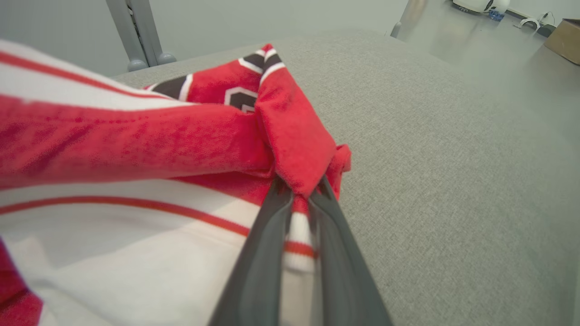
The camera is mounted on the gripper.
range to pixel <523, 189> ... 8.7 inches
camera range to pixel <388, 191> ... 7.3 inches
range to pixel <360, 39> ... 16.6 inches
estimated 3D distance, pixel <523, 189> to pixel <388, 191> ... 6.6 inches
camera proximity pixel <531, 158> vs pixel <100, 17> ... pixel <531, 158>
